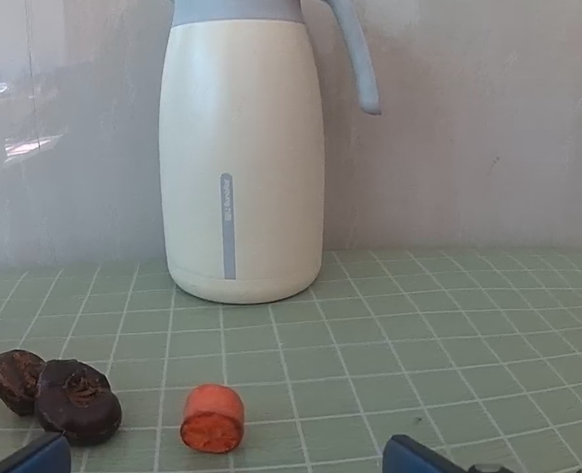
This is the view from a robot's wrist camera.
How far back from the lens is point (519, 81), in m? About 0.476m.
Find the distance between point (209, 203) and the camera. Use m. About 0.342m.
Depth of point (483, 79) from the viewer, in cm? About 47.0cm.
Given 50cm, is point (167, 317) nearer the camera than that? Yep.
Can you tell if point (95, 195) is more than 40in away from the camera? Nope.
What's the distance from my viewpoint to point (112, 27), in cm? About 40.9cm.
